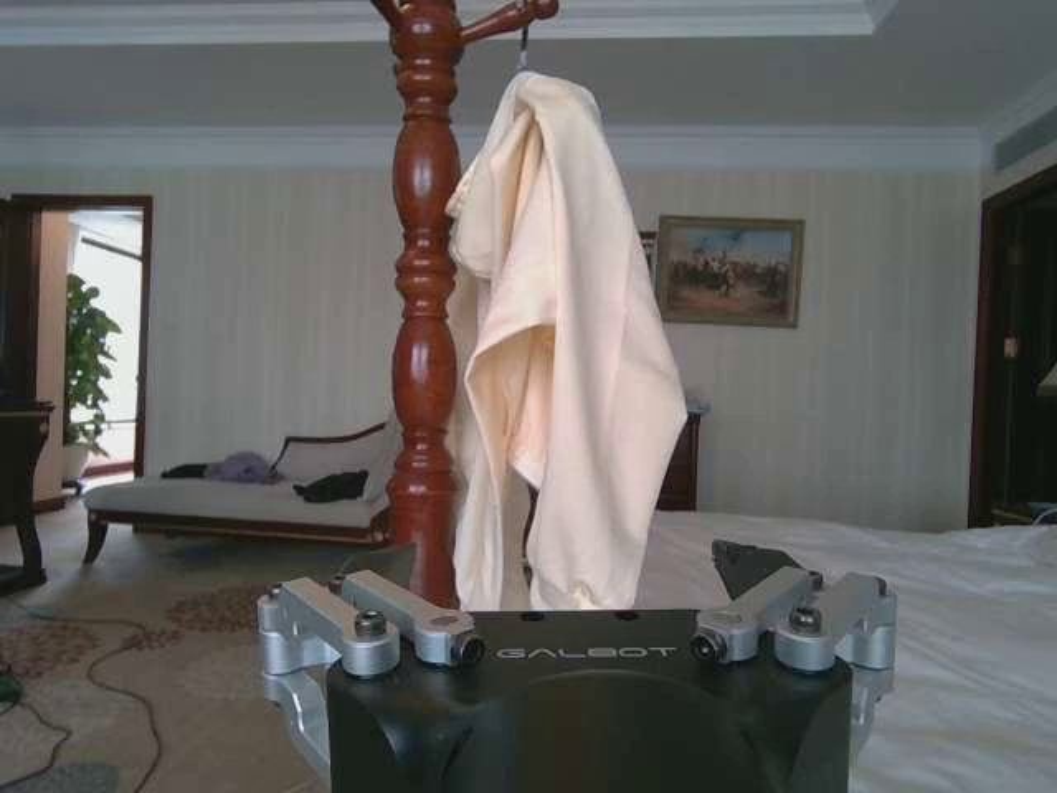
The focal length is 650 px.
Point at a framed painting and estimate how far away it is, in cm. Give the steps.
Pixel: (729, 271)
Edge pixels: (727, 323), (731, 219)
Size in the image = √((731 - 727)² + (323 - 219)²) = 104 px
Actual size ≈ 60.1 cm
Depth = focal length · actual size / size in the image = 650 · 60.1 / 104 = 375.6 cm
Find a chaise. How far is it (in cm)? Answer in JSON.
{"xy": [210, 508], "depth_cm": 325.7}
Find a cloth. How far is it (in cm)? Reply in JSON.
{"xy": [243, 466], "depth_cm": 366.8}
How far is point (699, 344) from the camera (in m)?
3.783
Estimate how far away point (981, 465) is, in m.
3.540
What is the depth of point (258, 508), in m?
3.225
